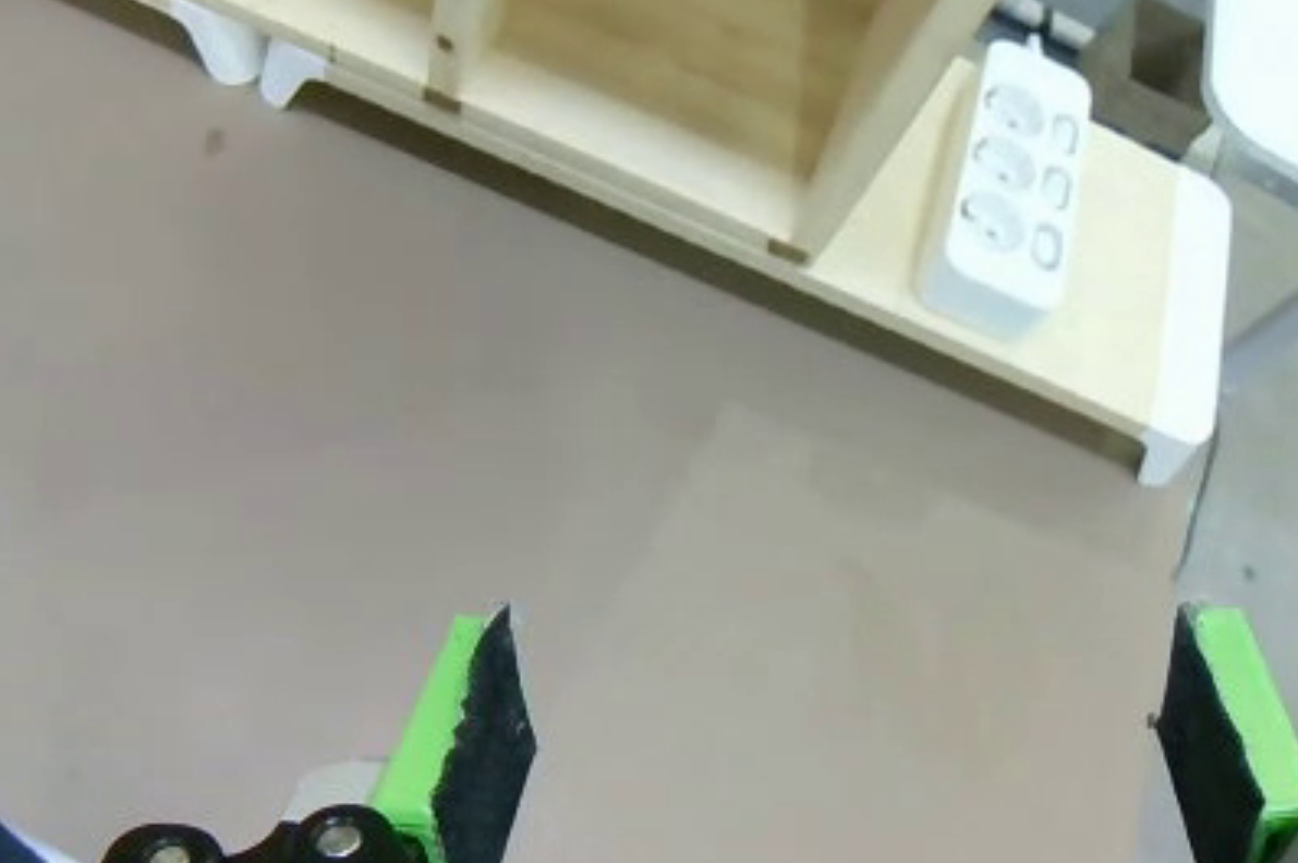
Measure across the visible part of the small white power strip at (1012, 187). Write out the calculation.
Actual size: about 7.3 cm
Edges: (947, 168), (1072, 206)
Size in the image = sqrt((1072 - 947)^2 + (206 - 168)^2) = 131 px
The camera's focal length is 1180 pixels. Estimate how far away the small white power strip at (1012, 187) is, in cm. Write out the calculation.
Distance from the camera = focal length * actual size / size in the image = 1180 * 7.3 / 131 = 65.8 cm
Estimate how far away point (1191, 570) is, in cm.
177.4
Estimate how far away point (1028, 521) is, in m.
0.64
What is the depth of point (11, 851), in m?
0.49
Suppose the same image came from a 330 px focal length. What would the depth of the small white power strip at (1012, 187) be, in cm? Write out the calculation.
Distance from the camera = focal length * actual size / size in the image = 330 * 7.3 / 131 = 18.4 cm
